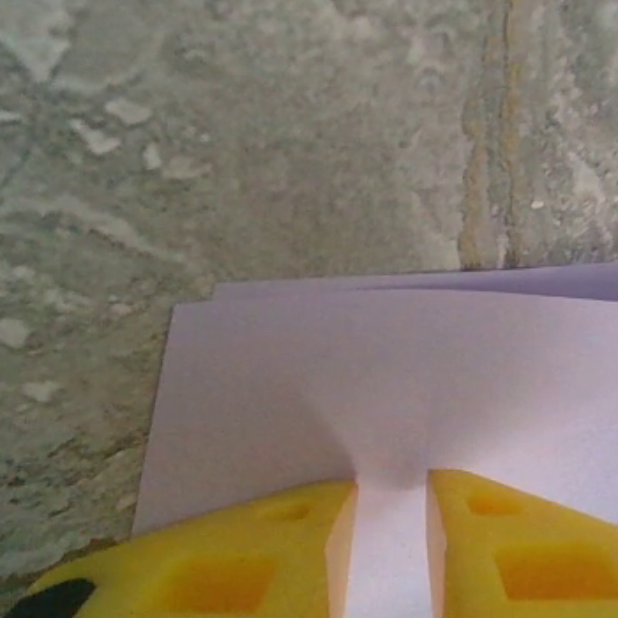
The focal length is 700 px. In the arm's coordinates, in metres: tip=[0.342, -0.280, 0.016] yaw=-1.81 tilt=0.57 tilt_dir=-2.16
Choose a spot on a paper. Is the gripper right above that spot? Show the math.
Paper: pixel (567, 384)
Going straight down, the gripper lands at: (374, 500)
Error right in the picture ≈ 0.033 m
Error up in the picture ≈ 0.006 m
Picture right, in the arm's axes = (cos(yaw), sin(yaw)) = (cos(-1.81), sin(-1.81)) = (-0.237, -0.972)
Picture up, in the arm's axes = (-sin(yaw), cos(yaw)) = (0.972, -0.237)
Move = error right × picture right + error up × picture up = 0.033 × (-0.237, -0.972) + 0.006 × (0.972, -0.237) = (-0.002, -0.033) m
Target = tip + move = (0.342, -0.280) + (-0.002, -0.033) = (0.340, -0.313) m
Length of the move = √((-0.002)² + (-0.033)²) = 0.033 m
Lined up (within 0.02 m)? 0.033 ≥ 0.02, so no
